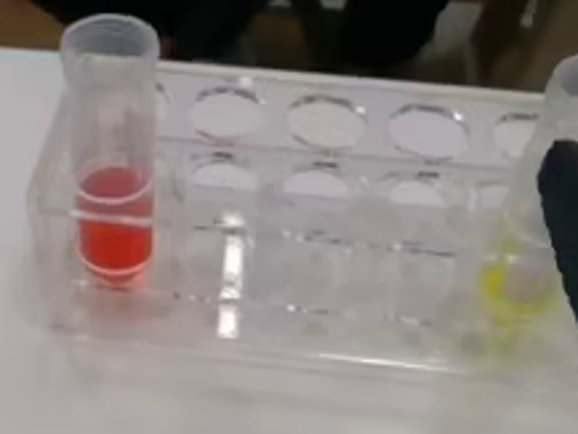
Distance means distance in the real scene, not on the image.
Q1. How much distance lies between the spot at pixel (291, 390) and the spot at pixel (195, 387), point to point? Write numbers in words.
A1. Four centimetres

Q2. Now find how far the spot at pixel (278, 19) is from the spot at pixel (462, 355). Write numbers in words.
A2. One hundred forty-two centimetres

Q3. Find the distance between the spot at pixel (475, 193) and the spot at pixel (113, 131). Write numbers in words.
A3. Thirteen centimetres

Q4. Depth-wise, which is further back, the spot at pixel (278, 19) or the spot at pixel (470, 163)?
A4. The spot at pixel (278, 19)

